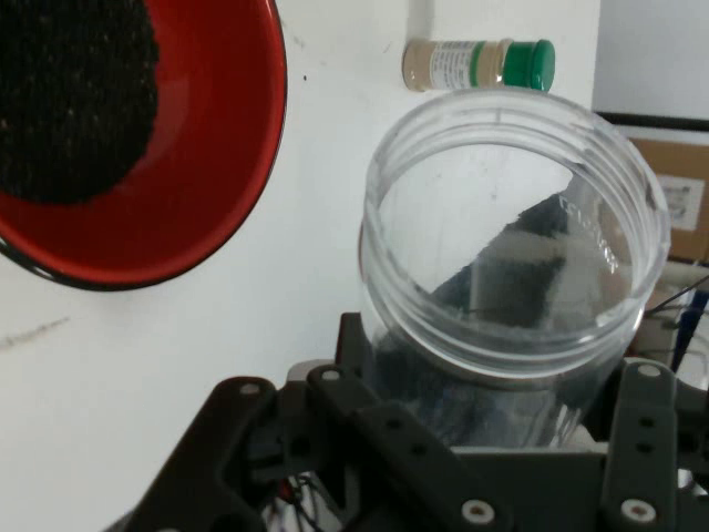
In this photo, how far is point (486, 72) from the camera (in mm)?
452

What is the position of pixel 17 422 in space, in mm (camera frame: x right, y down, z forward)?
(-149, 69, 298)

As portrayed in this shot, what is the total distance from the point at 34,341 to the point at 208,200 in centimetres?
9.8

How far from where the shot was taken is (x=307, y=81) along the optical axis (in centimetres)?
40.8

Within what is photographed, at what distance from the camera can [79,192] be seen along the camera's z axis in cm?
28.0

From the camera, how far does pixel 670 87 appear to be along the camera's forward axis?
1.123 meters

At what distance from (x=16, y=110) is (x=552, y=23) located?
591mm

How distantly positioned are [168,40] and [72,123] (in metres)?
0.067

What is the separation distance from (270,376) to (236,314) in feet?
0.191

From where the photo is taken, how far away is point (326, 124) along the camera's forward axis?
0.429 m

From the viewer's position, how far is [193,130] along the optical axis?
12.40 inches

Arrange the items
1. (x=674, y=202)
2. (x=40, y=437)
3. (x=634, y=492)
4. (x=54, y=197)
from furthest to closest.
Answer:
(x=674, y=202) > (x=40, y=437) > (x=54, y=197) > (x=634, y=492)

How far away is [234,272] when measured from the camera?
388 millimetres

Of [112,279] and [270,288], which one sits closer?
[112,279]

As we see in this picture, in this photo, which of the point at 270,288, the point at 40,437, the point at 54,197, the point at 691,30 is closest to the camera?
the point at 54,197

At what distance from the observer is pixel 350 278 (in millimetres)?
486

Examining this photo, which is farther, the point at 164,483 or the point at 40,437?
the point at 40,437

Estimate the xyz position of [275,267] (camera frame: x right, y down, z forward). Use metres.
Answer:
(-0.050, 0.002, 0.417)

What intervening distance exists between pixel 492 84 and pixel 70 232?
0.983ft

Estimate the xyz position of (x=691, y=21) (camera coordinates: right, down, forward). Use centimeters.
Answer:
(52.8, -38.3, 106.0)

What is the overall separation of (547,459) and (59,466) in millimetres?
274

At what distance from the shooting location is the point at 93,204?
28.7 centimetres

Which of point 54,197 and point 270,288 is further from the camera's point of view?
point 270,288
